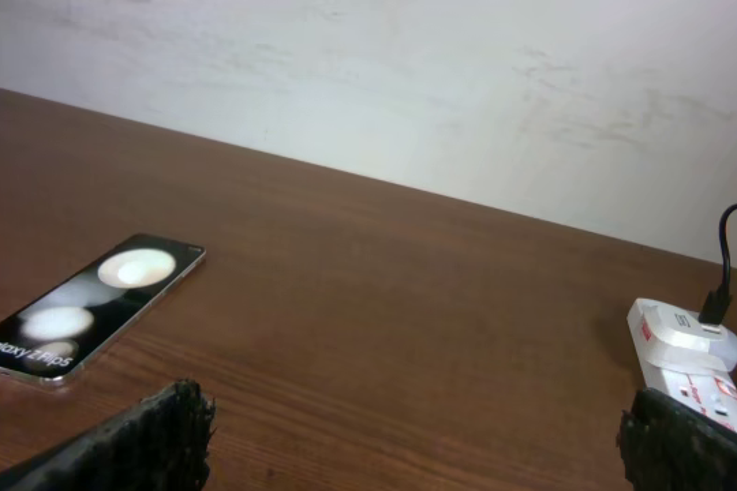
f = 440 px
- Which would a vertical shutter slit moving right-to-left across the frame expose last, the white plug at pixel (687, 348) or the phone at pixel (47, 340)?
- The phone
- If the phone at pixel (47, 340) rolls and bumps the white plug at pixel (687, 348), does the white plug at pixel (687, 348) get pushed left or right as the camera sees it?
- Right
